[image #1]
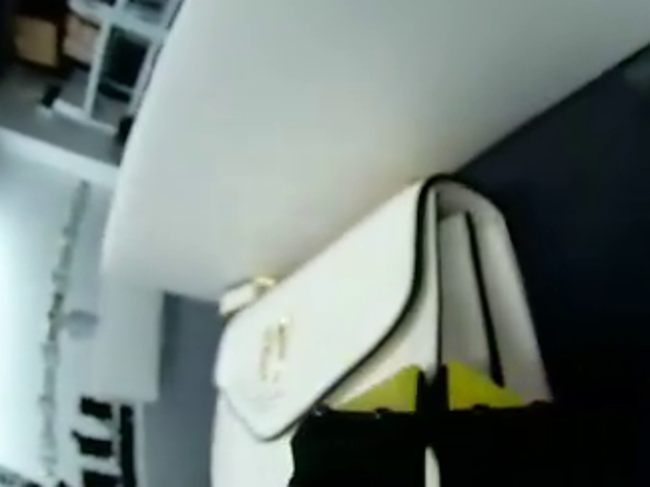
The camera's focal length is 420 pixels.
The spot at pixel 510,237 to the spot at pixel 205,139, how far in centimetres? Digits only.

13.5

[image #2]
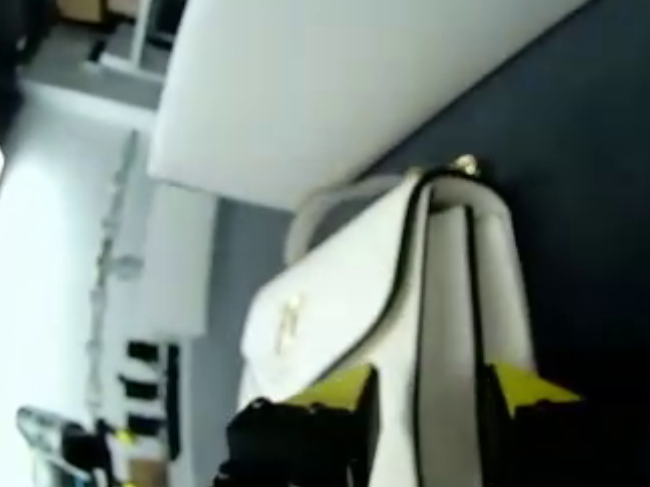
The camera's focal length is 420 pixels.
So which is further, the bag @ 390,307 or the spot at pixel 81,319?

spot at pixel 81,319

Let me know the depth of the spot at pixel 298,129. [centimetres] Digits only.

25.2

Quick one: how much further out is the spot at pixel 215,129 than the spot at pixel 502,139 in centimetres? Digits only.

7.8

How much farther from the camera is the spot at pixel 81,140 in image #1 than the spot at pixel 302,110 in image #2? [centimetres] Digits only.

302.2

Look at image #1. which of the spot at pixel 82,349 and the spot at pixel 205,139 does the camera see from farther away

spot at pixel 82,349

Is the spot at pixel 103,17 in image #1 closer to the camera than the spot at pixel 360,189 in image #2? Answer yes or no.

no

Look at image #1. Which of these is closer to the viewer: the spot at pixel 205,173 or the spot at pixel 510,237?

spot at pixel 510,237

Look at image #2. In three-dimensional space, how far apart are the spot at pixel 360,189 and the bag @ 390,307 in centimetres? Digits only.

15.6

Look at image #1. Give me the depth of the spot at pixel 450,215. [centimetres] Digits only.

15.8

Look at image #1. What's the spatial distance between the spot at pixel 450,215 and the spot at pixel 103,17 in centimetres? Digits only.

304.7

